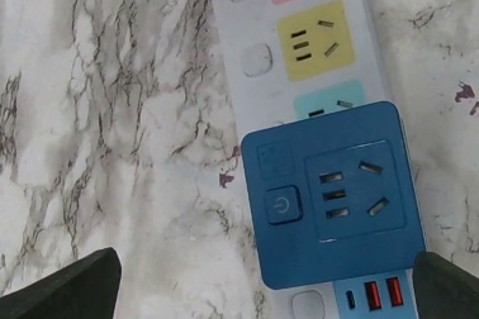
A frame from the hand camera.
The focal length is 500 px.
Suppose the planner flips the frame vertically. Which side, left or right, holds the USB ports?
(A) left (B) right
B
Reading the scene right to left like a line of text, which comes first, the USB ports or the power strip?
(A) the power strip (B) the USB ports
B
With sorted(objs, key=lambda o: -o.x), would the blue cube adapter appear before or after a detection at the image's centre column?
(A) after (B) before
B
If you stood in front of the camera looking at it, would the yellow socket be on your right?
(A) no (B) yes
A
